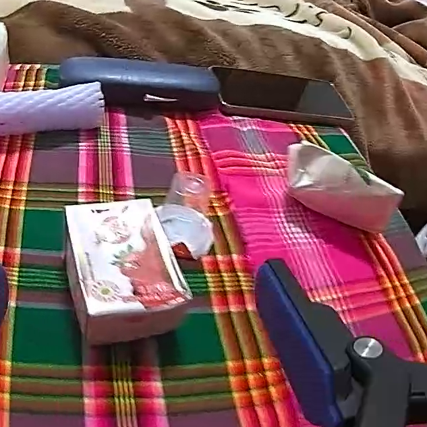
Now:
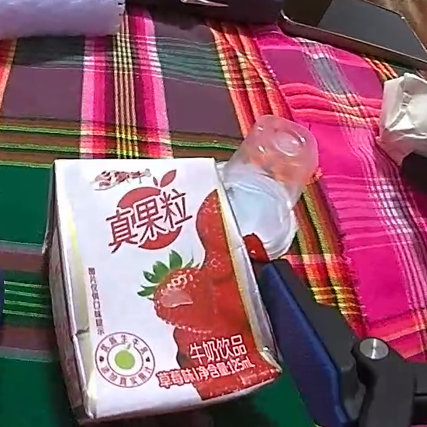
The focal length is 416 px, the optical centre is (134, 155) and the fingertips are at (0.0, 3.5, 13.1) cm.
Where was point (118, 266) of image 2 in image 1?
[100, 251]
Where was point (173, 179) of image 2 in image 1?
[126, 209]
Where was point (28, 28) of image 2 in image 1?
[42, 126]
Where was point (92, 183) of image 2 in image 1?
[86, 217]
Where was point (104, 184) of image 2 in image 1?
[90, 212]
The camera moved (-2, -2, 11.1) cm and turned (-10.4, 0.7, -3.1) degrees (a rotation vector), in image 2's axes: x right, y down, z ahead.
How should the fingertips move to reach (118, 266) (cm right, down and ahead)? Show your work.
Same point in image 1: (100, 251)
Lens distortion: small
Corrected for the turn = (100, 251) rotated by (10.4, -0.7, 3.1) degrees = (93, 172)
Disparity in y = 172 − 266 = -94 px
Pixels from centre = 172 − 155 = 17 px
Depth = (focal length × move down − pixels from centre × move ahead) ÷ disparity = (416 × (-2) − 17 × 11.1) ÷ (-94) = (-832 − 188.7) ÷ (-94) = -1020.7 ÷ (-94) = 10.9 cm
Right of the camera = (x − centre x) × depth ÷ focal length = (118 − 134) × 10.9 ÷ 416 = -0.4 cm
Down from the camera = (y − centre y) × depth ÷ focal length = (266 − 155) × 10.9 ÷ 416 = 2.9 cm
Offset = (right, down, depth) − fingertips = (-0.4, 2.9, 10.9) − (0.0, 3.5, 13.1) = (-0.4, -0.6, -2.2) cm
If I closed now, would that point be between the fingertips? maybe
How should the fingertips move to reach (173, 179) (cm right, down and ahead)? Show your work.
Same point in image 1: (126, 209)
Lens distortion: small
Corrected for the turn = (126, 209) rotated by (10.4, -0.7, 3.1) degrees = (120, 133)
Disparity in x = 120 − 173 = -53 px
Pixels from centre = 120 − 134 = -14 px
Depth = (focal length × move right − pixels from centre × move ahead) ÷ disparity = (416 × (-2) − (-14) × 11.1) ÷ (-53) = (-832 − (-155.4)) ÷ (-53) = -676.6 ÷ (-53) = 12.8 cm
Right of the camera = (x − centre x) × depth ÷ focal length = (173 − 134) × 12.8 ÷ 416 = 1.2 cm
Down from the camera = (y − centre y) × depth ÷ focal length = (179 − 155) × 12.8 ÷ 416 = 0.7 cm
Offset = (right, down, depth) − fingertips = (1.2, 0.7, 12.8) − (0.0, 3.5, 13.1) = (1.2, -2.8, -0.3) cm
If I closed now, would that point be between the fingertips? no
